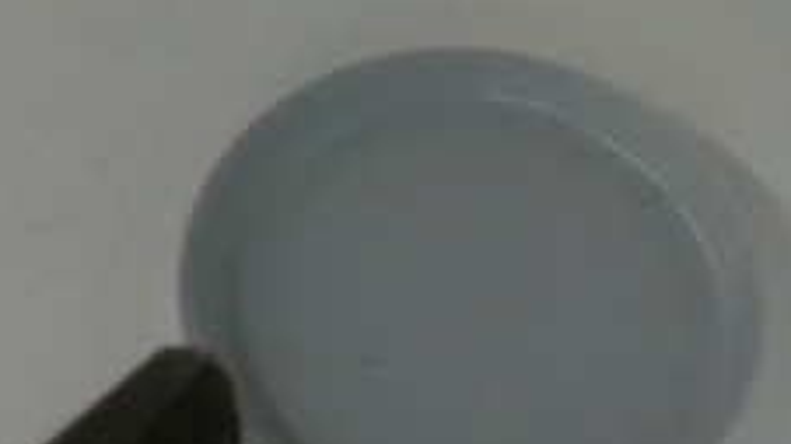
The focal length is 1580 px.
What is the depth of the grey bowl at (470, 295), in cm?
50.8
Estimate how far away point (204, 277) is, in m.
0.506
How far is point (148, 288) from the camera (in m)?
0.515
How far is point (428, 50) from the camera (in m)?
0.562
